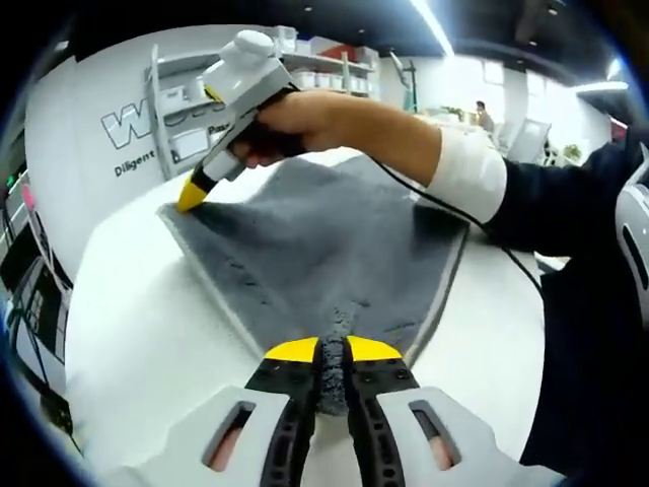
In this picture, how far from the camera is the grey terry-cloth towel @ (325,254)? Answer in a sentence. Answer: That's 18.7 centimeters.
Depth reading at the surface at (149,178)? Tell me briefly. Answer: Estimated at 173.7 centimeters.
So how far away from us is the surface at (380,253) in this picture? Tell me briefly. Answer: Approximately 18.4 centimeters.
Checking: how far is the surface at (418,324) from my camera right now? Tell me briefly. Answer: Maybe 13.2 centimeters.
For this image, is the surface at (172,294) less than 40 centimeters away from the camera? Write 1 for yes and 0 for no. Answer: 1
